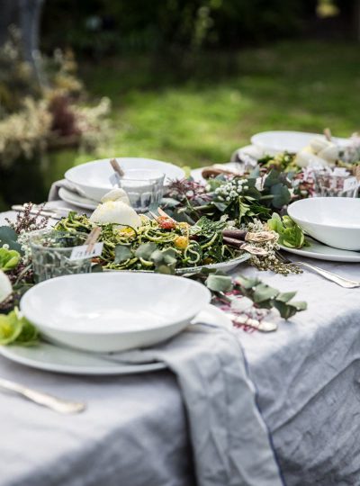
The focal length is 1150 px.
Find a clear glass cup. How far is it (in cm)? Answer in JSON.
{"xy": [57, 254], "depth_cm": 155.6}
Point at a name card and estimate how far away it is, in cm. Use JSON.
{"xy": [85, 253], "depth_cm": 155.6}
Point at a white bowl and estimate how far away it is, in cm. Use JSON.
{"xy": [113, 308], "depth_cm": 149.1}
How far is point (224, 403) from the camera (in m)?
1.40
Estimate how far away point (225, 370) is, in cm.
140.6
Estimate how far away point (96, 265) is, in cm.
160.7
